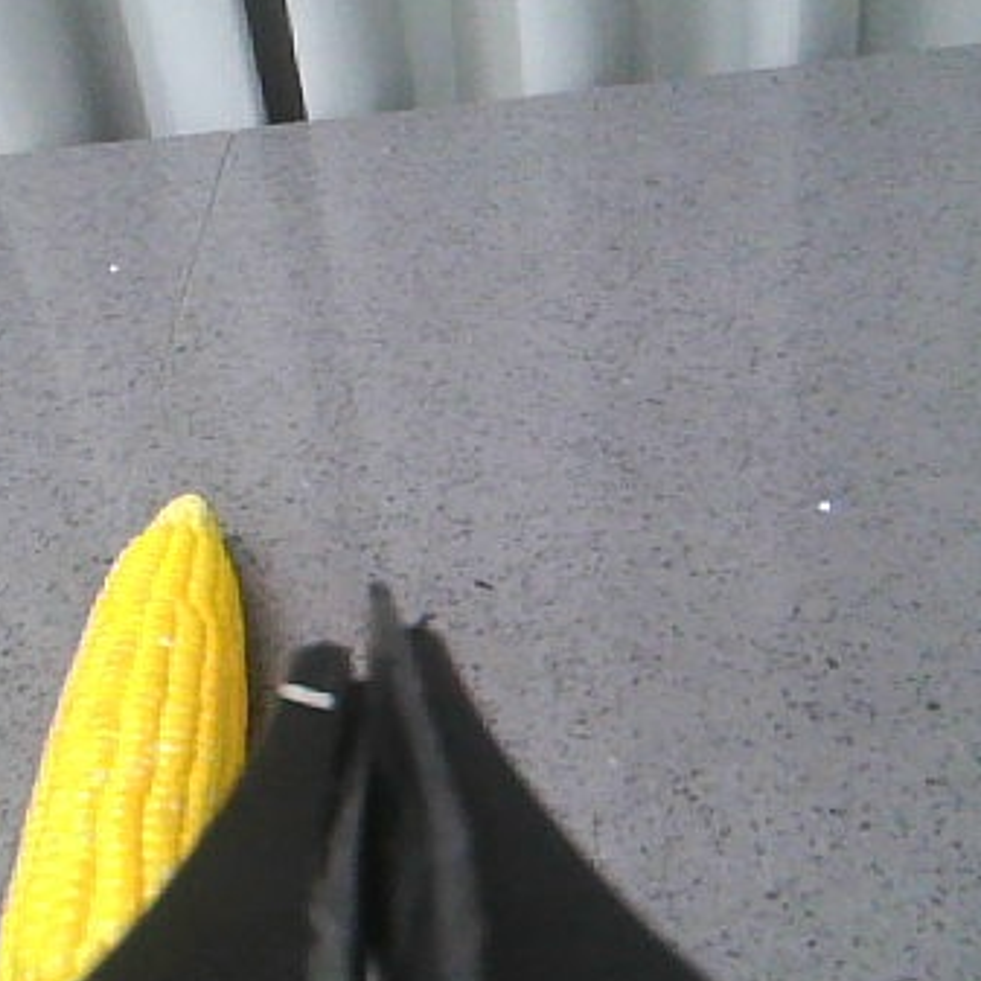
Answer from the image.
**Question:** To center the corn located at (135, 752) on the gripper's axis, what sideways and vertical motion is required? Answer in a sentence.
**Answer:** In the tool frame, pointing the fingers straight at the corn located at (135, 752) calls for a shift of 0.053 m left and 0.129 m down.

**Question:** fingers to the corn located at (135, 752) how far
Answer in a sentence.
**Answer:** Distance from the claw tips to the corn located at (135, 752) is estimated at 0.225 m.

